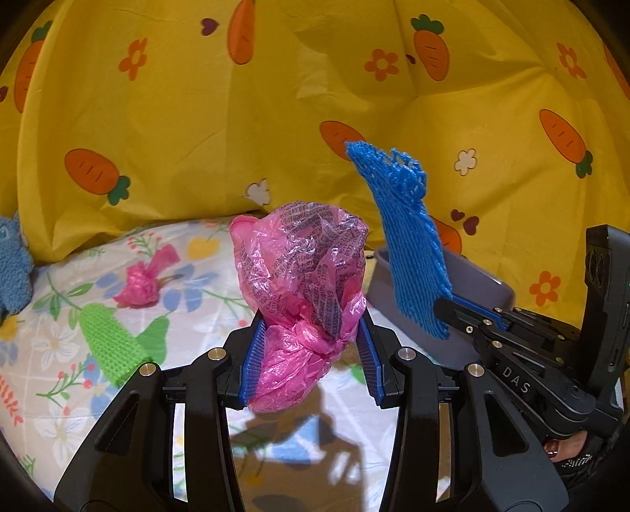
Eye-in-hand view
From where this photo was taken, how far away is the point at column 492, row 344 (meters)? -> 0.10 m.
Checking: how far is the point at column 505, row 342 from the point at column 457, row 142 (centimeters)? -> 52 cm.
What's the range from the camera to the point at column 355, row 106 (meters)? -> 0.48 m.
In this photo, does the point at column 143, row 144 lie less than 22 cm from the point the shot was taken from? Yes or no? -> No.
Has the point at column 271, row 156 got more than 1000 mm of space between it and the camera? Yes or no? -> No.
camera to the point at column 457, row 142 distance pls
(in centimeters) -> 45 cm.
